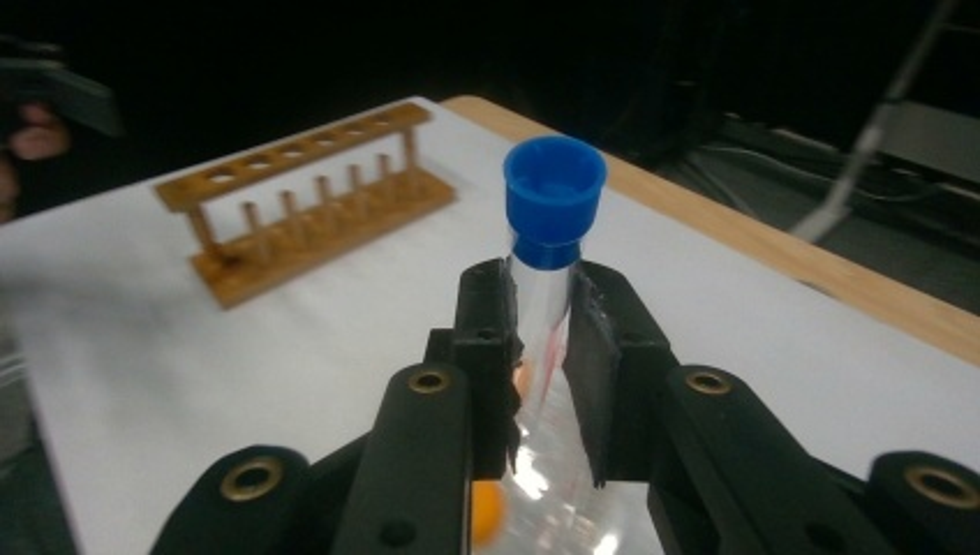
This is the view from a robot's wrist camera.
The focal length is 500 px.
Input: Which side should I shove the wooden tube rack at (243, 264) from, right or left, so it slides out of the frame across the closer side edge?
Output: right
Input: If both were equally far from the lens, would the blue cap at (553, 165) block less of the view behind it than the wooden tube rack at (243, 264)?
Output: yes
